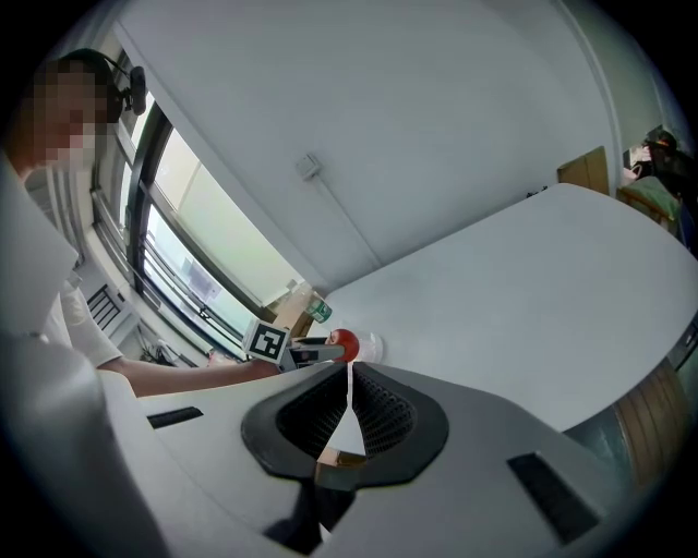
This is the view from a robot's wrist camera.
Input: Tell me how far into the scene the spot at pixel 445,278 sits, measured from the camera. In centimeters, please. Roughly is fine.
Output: About 41cm.
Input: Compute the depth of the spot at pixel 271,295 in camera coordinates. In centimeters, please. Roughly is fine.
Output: Approximately 141cm.
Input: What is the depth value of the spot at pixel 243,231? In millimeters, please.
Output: Estimated at 1057mm.
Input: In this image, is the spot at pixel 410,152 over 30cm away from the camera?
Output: yes
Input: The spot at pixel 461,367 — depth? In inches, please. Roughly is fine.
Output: The spot at pixel 461,367 sits about 9in away.
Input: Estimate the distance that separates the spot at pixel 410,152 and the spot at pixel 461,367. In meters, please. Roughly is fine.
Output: Around 0.67m, point to point.
